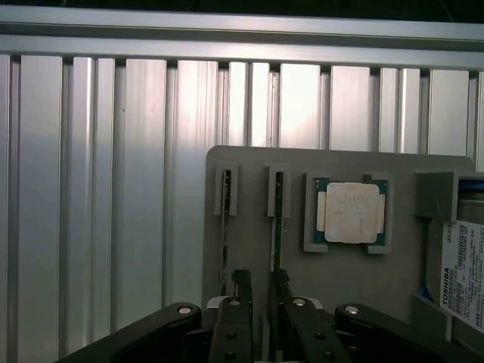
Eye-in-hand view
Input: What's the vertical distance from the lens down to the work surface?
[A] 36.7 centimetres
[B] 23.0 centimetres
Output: B
